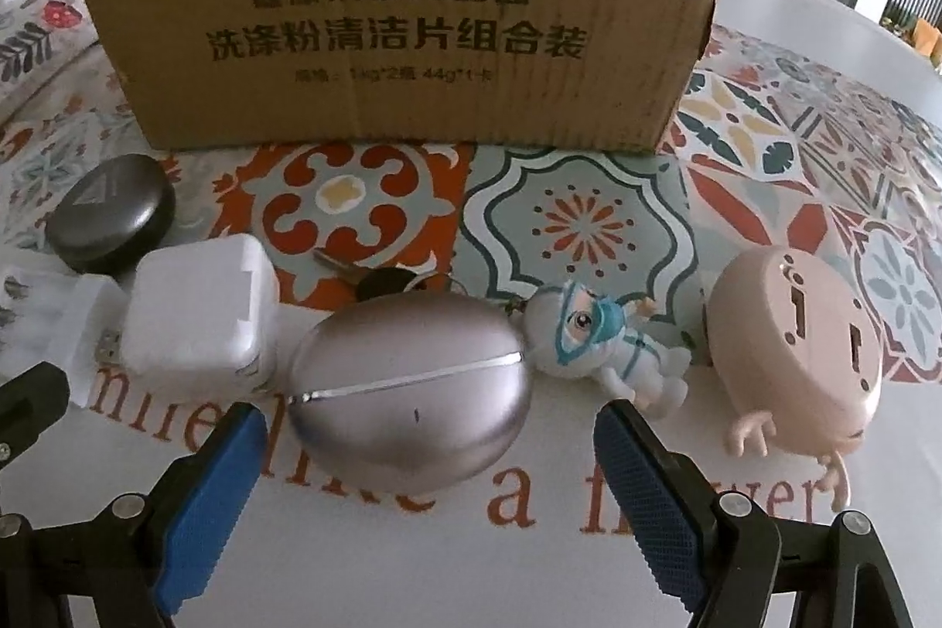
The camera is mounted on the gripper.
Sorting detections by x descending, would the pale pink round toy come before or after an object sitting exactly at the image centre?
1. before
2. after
1. before
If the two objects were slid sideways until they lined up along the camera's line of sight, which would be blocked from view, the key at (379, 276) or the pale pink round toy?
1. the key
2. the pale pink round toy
1. the key
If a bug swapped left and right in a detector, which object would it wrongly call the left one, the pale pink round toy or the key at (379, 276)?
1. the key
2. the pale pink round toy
2. the pale pink round toy
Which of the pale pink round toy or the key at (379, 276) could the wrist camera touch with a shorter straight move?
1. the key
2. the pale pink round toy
2. the pale pink round toy
